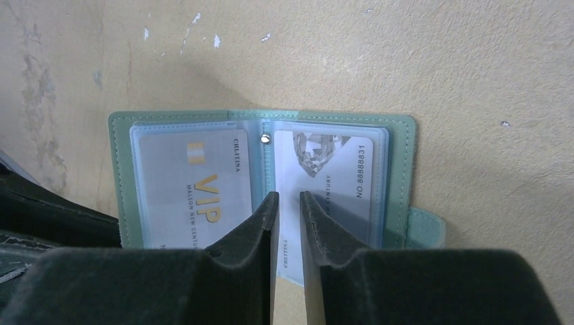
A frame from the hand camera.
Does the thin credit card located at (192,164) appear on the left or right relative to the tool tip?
left
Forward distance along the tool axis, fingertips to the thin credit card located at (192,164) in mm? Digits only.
9
